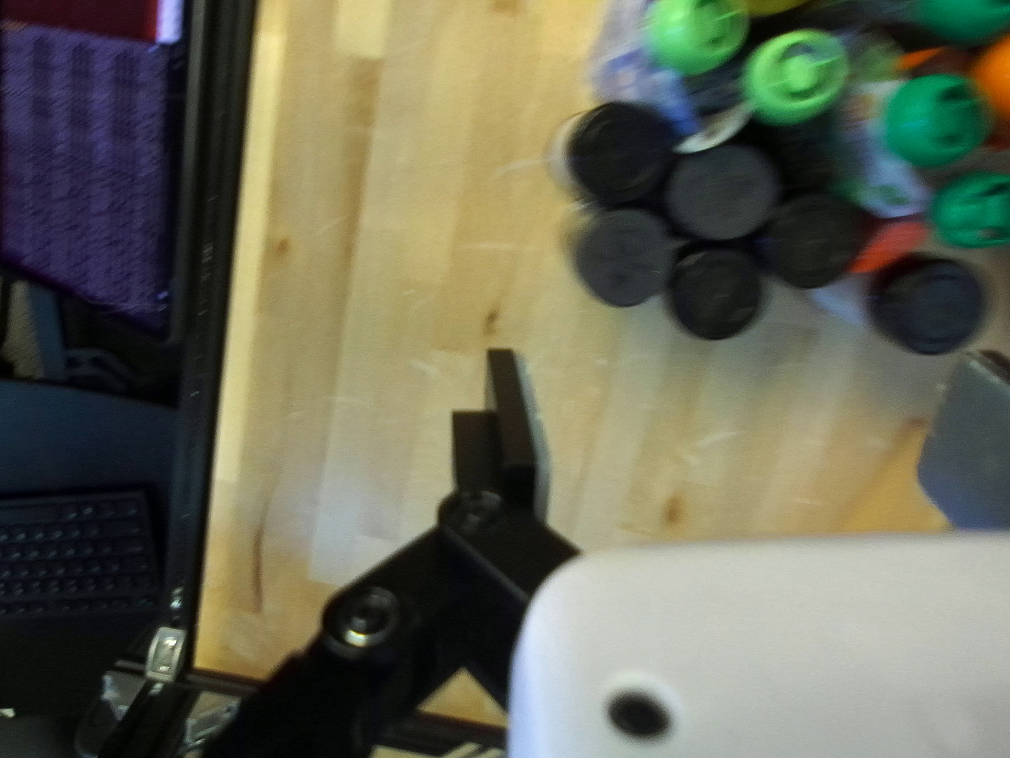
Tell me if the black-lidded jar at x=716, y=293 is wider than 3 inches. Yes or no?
no
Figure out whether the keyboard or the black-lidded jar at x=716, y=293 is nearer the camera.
the black-lidded jar
